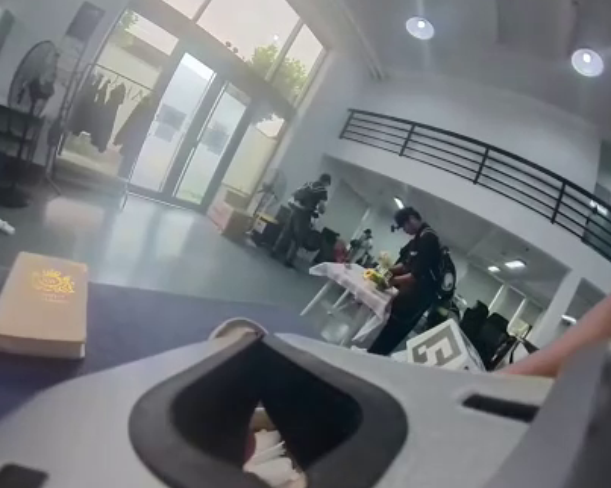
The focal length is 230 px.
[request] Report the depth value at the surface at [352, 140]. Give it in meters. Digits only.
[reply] 5.07
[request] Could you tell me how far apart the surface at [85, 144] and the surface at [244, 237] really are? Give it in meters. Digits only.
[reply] 2.93
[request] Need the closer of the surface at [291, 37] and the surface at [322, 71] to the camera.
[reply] surface at [291, 37]
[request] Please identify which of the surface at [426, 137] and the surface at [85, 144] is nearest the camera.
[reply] surface at [85, 144]
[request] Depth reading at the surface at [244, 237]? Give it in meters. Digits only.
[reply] 4.02
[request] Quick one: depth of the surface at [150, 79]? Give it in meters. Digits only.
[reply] 2.22
